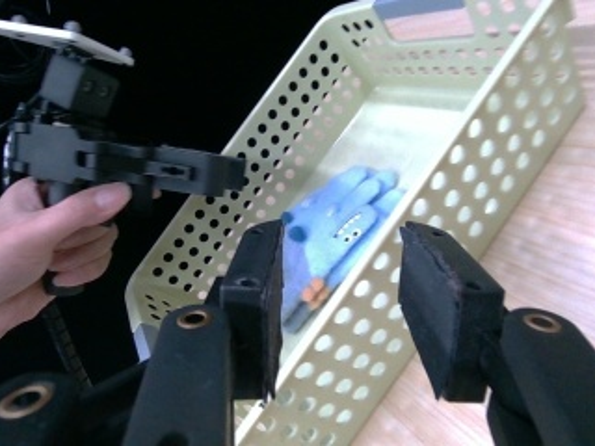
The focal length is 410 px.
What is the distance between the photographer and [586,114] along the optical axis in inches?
8.93

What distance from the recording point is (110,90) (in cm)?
27.3

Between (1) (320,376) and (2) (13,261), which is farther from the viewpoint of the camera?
(2) (13,261)

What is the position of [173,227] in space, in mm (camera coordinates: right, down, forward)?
(-103, 4, 338)

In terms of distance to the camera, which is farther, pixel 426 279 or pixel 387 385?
pixel 387 385

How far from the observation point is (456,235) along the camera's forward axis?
205mm

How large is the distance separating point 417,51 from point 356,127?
92 mm

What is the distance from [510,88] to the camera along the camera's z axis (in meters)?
0.187

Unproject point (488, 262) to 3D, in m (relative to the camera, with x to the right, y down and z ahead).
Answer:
(0.106, 0.022, 0.222)

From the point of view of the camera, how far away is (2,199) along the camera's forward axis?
25.4cm

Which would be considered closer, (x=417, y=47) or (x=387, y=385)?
(x=387, y=385)

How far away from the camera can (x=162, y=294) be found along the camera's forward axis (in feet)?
1.130

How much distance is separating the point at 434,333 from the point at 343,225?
20.4 cm

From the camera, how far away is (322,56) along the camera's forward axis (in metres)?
0.350

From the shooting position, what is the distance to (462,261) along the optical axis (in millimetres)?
81

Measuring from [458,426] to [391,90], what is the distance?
10.93 inches

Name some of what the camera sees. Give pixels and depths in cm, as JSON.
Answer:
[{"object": "glove", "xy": [341, 227], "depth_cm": 28.4}, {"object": "basket wall", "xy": [469, 157], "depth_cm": 18.9}]

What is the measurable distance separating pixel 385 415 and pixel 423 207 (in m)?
0.116
